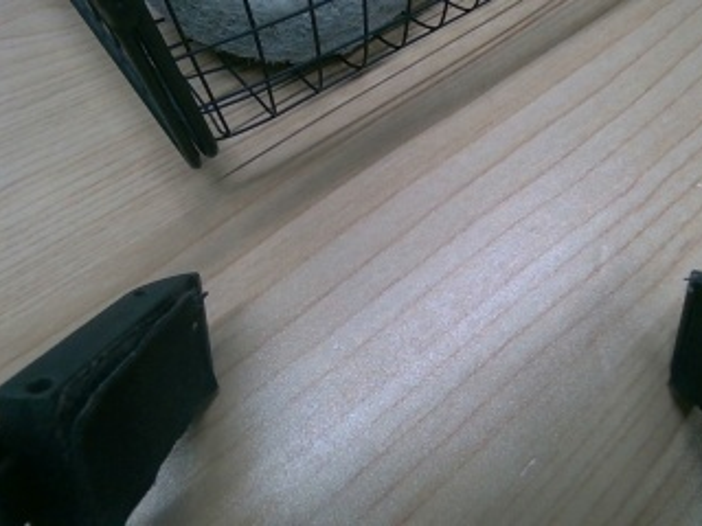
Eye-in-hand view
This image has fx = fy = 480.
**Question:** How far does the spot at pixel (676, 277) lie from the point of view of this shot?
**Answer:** It's roughly 101mm from the lens.

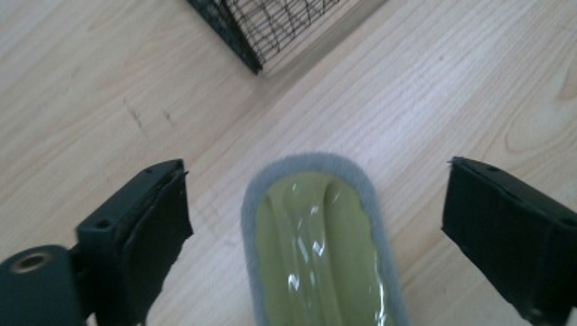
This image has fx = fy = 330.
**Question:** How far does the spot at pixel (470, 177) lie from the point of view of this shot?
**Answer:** It's roughly 87mm from the lens.

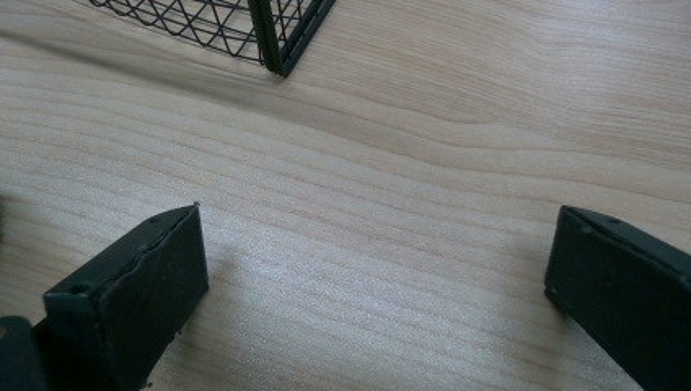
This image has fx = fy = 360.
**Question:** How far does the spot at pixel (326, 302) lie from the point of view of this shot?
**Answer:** It's roughly 94mm from the lens.

